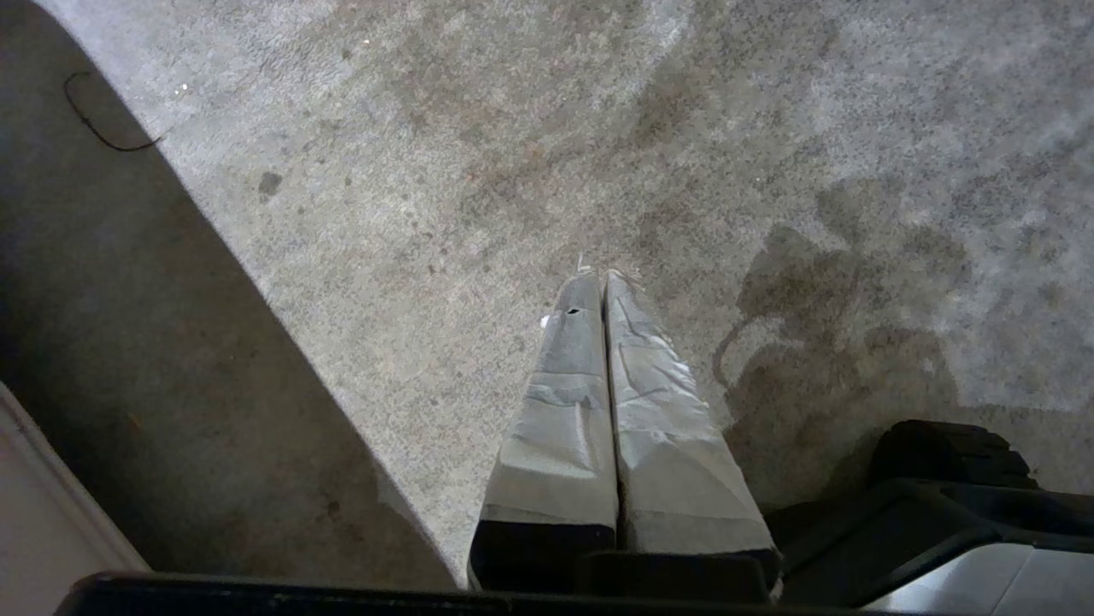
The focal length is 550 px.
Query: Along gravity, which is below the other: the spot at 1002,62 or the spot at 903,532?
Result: The spot at 1002,62.
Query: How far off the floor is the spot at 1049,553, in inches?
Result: 9.6 inches.
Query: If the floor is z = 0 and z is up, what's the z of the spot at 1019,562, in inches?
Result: 9.5 inches.
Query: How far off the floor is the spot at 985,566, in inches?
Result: 9.4 inches.
